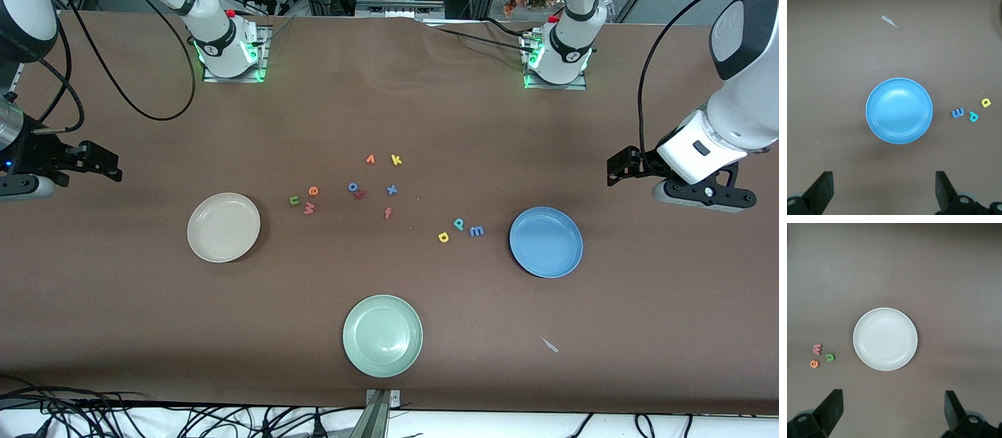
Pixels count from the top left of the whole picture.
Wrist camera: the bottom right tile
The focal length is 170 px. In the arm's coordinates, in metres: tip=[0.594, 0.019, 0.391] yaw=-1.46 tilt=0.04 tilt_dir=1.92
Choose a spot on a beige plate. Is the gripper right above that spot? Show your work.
Beige plate: pixel (885, 338)
Going straight down, the gripper lands at: (906, 335)
Offset right in the image ≈ -0.066 m
Offset up in the image ≈ -0.012 m
Image right, in the arm's axes = (cos(yaw), sin(yaw)) = (cos(-1.46), sin(-1.46)) = (0.111, -0.994)
Image up, in the arm's axes = (-sin(yaw), cos(yaw)) = (0.994, 0.111)
Move = offset right × image right + offset up × image up = -0.066 × (0.111, -0.994) + (-0.012) × (0.994, 0.111) = (-0.019, 0.064) m
Goal = tip + move = (0.594, 0.019) + (-0.019, 0.064) = (0.575, 0.083) m
Distance to move = √((-0.019)² + 0.064²) = 0.067 m
Lined up (within 0.02 m)? 0.067 ≥ 0.02, so no
